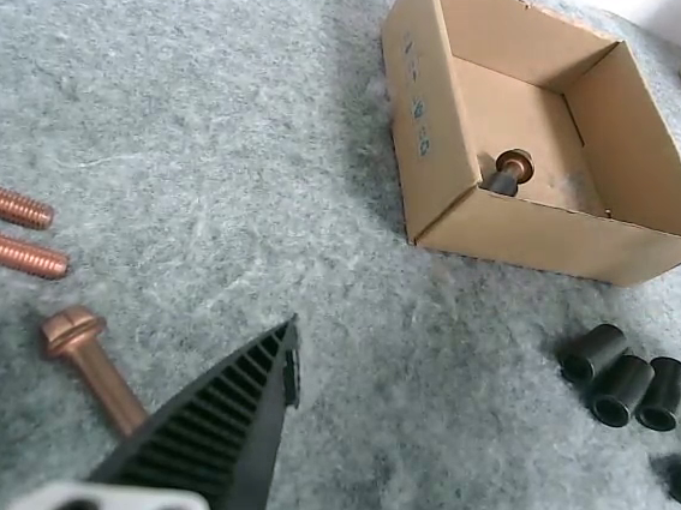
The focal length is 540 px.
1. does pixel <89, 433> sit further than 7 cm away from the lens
yes
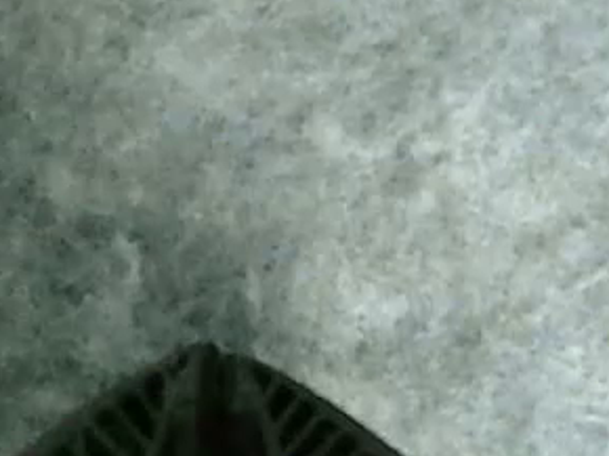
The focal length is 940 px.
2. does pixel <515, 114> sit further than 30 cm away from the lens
no
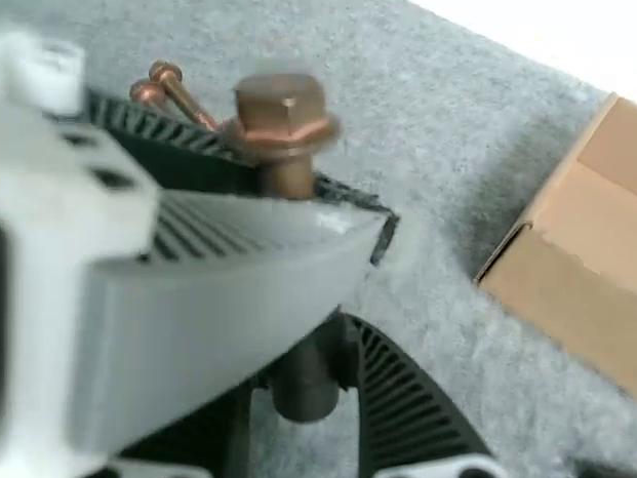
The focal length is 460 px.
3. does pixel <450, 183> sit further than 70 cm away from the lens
no
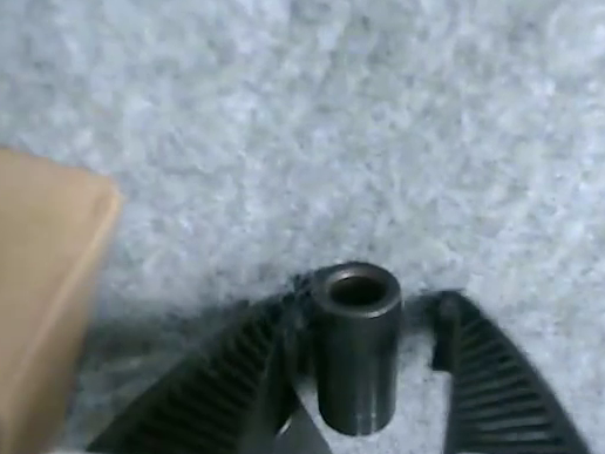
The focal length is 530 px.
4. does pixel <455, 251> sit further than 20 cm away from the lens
no
